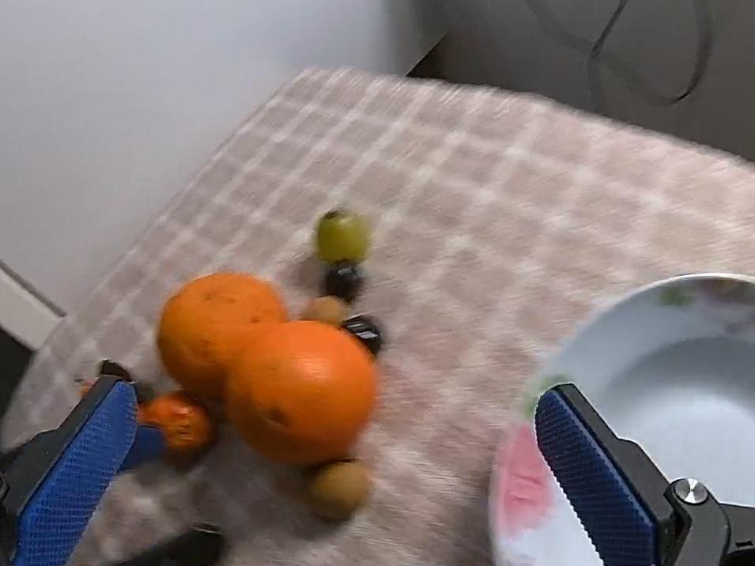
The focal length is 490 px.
Input: Quick one: the green round fruit at column 343, row 230 or the big smooth orange at column 303, row 383, which is farther out from the camera?
Output: the green round fruit
Input: The green round fruit at column 343, row 230: how wide?
Output: 1.2 inches
Input: Would the big smooth orange at column 303, row 383 go between two walls 3 inches apart? Write 1 for yes and 0 for no.
Output: 1
